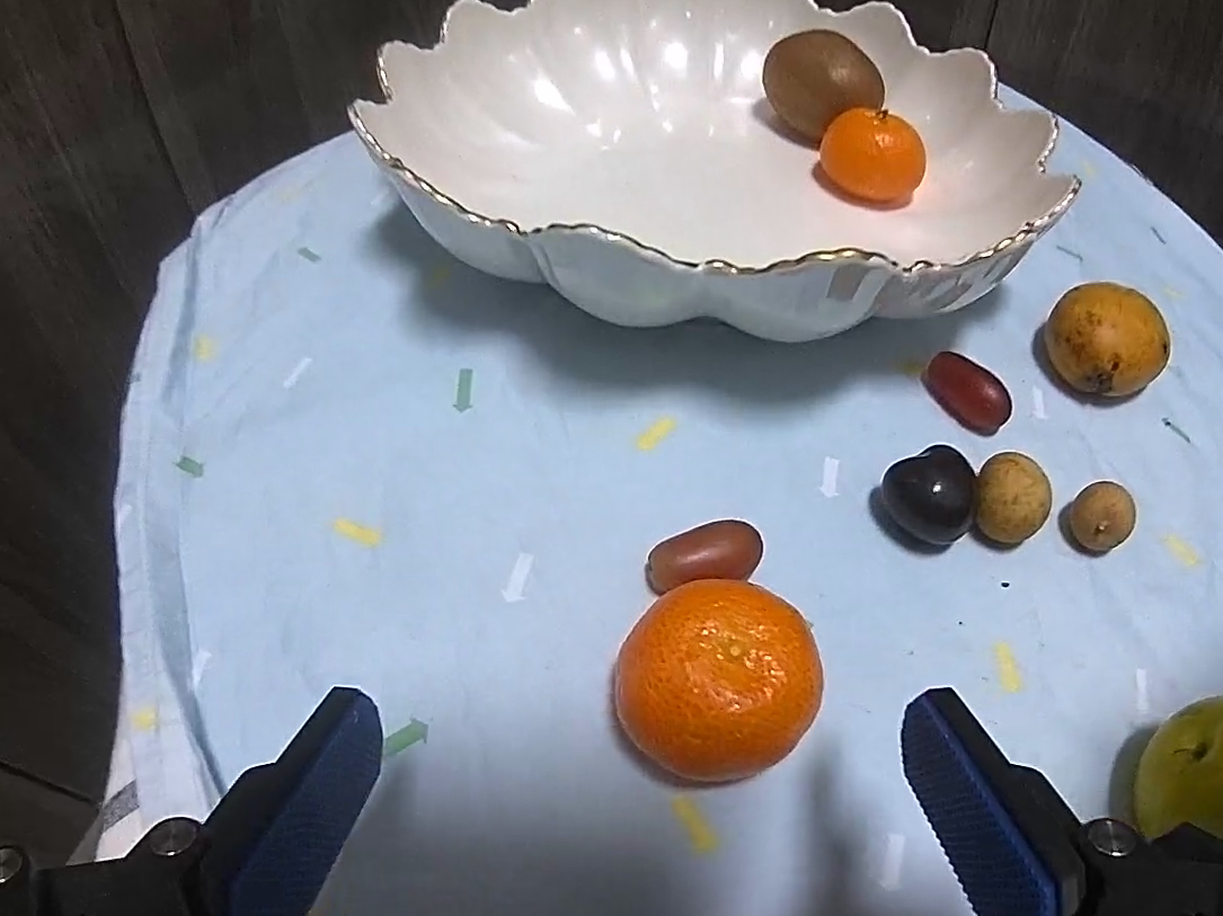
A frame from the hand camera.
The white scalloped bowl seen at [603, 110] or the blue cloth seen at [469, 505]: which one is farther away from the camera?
white scalloped bowl
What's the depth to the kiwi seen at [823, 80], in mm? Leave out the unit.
270
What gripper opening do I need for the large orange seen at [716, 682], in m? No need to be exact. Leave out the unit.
0.04
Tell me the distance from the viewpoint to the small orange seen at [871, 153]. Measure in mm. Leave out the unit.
254
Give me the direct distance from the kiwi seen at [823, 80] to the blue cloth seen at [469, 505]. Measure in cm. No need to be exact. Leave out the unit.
25
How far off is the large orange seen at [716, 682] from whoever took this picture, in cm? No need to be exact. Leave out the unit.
13
